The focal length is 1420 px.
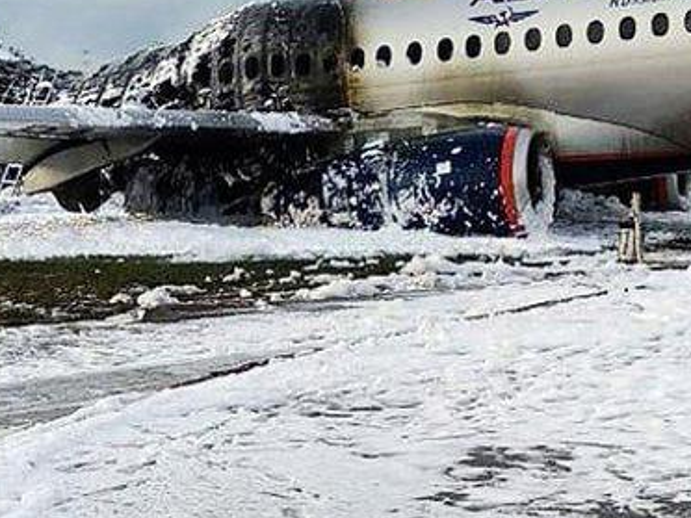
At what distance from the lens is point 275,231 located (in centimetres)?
1695

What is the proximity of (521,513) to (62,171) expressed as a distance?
14254 mm

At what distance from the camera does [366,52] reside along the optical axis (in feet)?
61.1

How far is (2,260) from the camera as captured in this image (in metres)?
14.6

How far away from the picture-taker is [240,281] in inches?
499

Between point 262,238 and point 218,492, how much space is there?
1060 cm

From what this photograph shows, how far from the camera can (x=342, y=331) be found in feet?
31.6

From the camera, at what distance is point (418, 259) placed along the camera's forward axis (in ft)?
44.3

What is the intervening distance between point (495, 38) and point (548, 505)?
12.8 m

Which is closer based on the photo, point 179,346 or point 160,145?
point 179,346

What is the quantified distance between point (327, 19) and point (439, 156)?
3.50 metres

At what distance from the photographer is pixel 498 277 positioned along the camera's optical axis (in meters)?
12.7

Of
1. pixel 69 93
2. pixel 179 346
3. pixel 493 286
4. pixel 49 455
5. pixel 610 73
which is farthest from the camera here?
pixel 69 93

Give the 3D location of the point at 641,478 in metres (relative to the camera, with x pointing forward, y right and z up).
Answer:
(5.67, 1.15, -0.85)

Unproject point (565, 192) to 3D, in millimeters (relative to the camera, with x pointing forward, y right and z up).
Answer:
(19935, 3032, 926)

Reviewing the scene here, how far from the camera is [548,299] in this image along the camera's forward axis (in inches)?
430

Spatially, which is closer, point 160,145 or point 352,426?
point 352,426

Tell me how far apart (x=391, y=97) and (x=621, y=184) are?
10.9 ft

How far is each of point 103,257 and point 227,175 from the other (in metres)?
4.23

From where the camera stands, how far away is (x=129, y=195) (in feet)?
65.3

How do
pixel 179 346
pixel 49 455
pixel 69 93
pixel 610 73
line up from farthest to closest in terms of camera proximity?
1. pixel 69 93
2. pixel 610 73
3. pixel 179 346
4. pixel 49 455

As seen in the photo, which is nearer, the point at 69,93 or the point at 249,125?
the point at 249,125

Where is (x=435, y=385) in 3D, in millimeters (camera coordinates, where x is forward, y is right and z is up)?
(7529, 470, -662)
